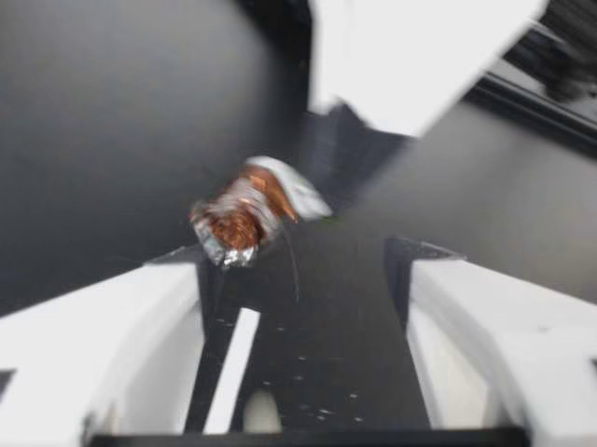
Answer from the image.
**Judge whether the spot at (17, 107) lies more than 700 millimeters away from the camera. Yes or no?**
no

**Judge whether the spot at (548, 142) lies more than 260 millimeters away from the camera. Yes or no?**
yes

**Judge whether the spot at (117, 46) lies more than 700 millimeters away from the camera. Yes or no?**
no

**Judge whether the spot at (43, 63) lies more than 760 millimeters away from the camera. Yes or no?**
no

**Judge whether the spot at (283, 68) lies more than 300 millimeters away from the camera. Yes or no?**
yes

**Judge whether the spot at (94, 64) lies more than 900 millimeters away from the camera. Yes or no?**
no

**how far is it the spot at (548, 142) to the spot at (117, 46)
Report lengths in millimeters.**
Close to 387 millimeters.

